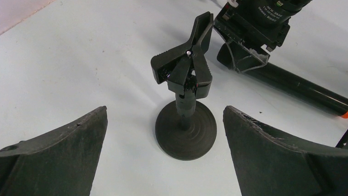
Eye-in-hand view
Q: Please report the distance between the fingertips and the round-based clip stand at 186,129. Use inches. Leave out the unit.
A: 8.0
